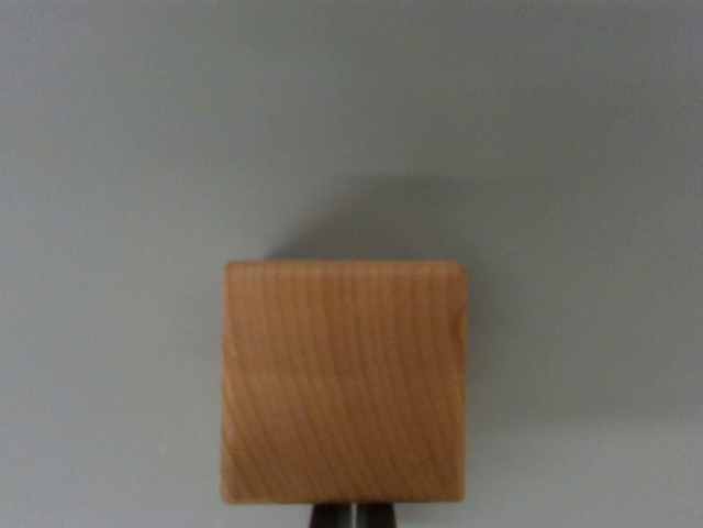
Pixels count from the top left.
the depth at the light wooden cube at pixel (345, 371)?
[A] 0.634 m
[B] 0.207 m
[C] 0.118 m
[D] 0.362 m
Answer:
C
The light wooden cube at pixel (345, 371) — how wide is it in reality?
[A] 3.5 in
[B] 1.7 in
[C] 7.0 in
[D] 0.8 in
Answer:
B
